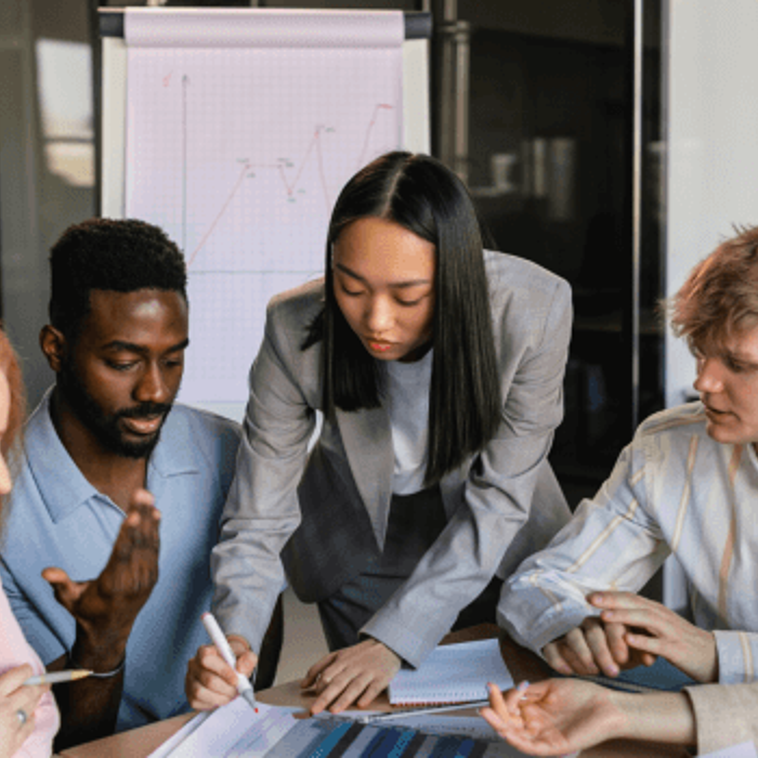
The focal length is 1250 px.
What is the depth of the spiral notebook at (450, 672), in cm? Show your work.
Edges: (387, 688), (510, 671)
Real span across the line of sight ≈ 15.5 cm
Span in the image = √((510 − 387)² + (688 − 671)²) = 124 px
Distance = focal length × real span / span in the image = 1250 × 15.5 / 124 = 156.2 cm
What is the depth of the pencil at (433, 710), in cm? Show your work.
Edges: (366, 716), (479, 708)
Real span across the line of sight ≈ 12.9 cm
Span in the image = √((479 − 366)² + (716 − 708)²) = 113 px
Distance = focal length × real span / span in the image = 1250 × 12.9 / 113 = 142.7 cm
